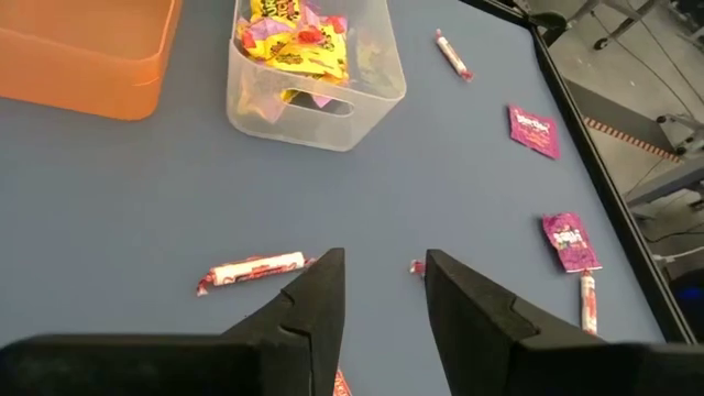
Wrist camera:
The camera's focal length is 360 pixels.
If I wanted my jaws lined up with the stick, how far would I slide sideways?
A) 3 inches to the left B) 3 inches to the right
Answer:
A)
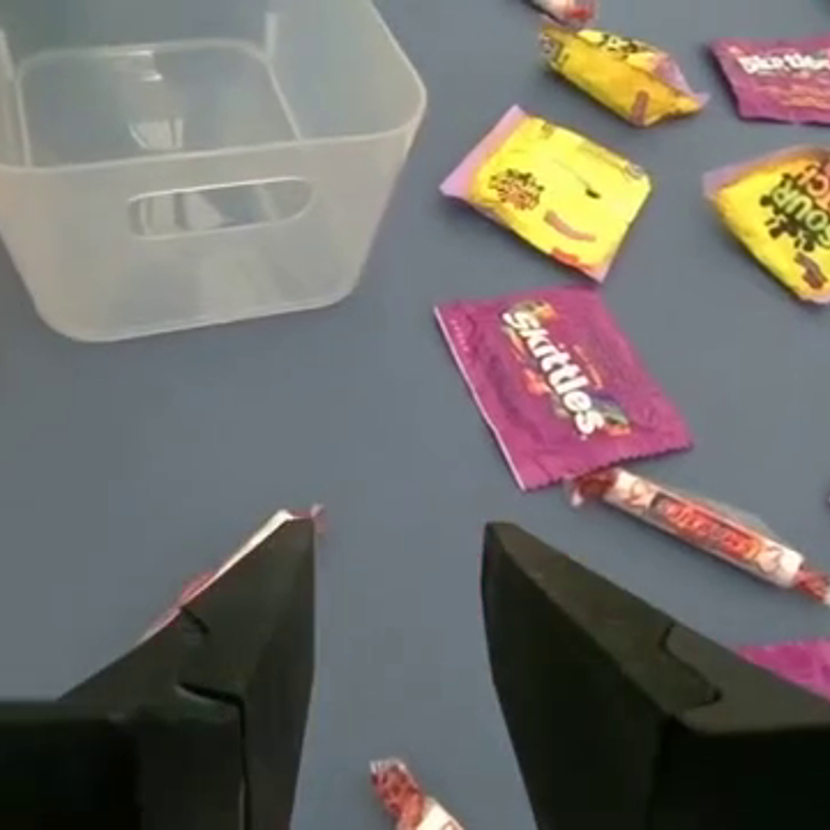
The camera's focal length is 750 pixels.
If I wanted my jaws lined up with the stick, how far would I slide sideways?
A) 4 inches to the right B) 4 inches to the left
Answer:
A)
